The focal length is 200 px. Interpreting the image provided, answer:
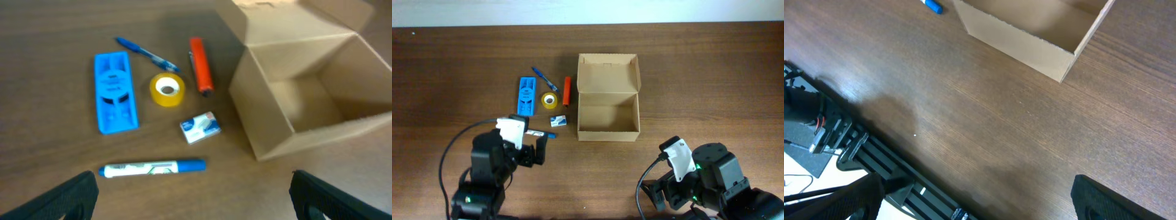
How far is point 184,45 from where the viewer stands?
39.2 cm

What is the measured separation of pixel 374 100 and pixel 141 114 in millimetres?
353

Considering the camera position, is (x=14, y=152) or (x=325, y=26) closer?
(x=14, y=152)

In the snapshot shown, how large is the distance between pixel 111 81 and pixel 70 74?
0.09 m

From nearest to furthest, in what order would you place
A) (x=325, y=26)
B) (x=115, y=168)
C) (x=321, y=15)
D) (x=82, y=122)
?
1. (x=115, y=168)
2. (x=82, y=122)
3. (x=325, y=26)
4. (x=321, y=15)

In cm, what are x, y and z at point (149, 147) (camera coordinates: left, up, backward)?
(6.8, -5.4, -28.6)

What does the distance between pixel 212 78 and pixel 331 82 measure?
21.9 centimetres

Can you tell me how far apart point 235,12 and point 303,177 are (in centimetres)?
26.2

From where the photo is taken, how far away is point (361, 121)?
232mm

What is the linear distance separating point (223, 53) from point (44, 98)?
31.7cm

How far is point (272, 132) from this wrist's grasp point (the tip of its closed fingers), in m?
0.17

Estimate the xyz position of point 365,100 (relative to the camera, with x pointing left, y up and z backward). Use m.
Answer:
(-0.263, 0.016, -0.306)

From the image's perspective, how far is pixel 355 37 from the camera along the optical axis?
307 millimetres

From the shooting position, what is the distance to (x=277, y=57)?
1.000 ft

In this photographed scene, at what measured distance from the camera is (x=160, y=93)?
1.014 ft

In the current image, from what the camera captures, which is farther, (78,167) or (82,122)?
(82,122)

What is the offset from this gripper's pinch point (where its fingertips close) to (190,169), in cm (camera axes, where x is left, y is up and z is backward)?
(0.8, -4.6, -17.2)

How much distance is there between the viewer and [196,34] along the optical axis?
1.351 ft

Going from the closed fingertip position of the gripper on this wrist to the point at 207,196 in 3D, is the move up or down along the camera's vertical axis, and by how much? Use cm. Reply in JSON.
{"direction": "down", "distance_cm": 8.1}

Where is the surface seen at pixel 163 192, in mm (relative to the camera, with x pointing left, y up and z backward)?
(43, -108, -260)

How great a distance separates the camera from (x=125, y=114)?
29.9 cm

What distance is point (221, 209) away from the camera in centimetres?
25.7

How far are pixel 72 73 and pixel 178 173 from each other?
24.7cm

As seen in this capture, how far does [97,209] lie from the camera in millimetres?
242

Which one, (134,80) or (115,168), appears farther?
(134,80)

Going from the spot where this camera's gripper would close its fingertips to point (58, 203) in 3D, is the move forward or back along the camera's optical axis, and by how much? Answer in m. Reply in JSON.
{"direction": "back", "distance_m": 0.026}

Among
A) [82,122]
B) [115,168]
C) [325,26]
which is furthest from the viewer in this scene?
[325,26]
